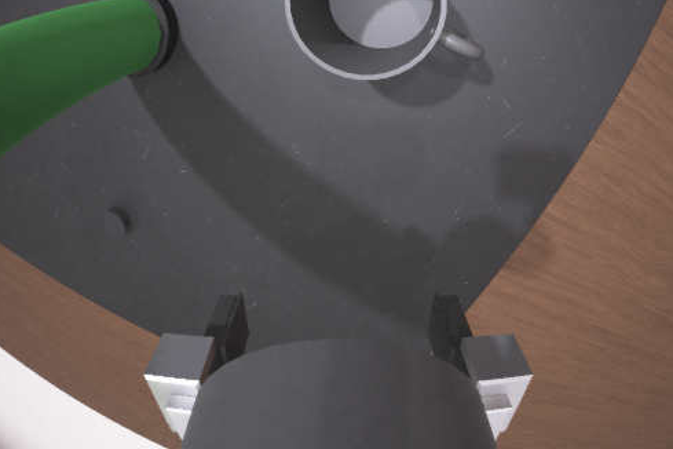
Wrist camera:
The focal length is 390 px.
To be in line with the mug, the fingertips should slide 25 mm to the right.
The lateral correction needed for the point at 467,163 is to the right.
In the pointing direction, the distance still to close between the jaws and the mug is 213 mm.
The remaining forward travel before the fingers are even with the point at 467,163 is 217 mm.
